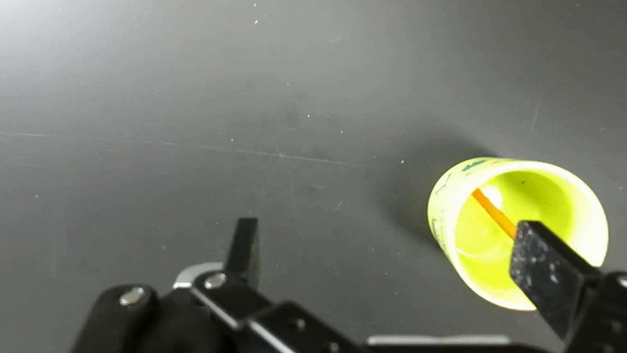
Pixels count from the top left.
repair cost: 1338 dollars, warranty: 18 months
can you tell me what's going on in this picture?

a black gripper is over a dark, speckled surface, with one finger at the opening of a yellow cup that has an orange stick inside.

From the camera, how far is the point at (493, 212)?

325 mm.

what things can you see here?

a yellow cup, an orange stick, black gripper fingers

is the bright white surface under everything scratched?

it's dark grey, not white, but yes, scratched

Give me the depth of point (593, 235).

274 mm.

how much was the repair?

1338 dollars

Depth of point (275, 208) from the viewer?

384 mm.

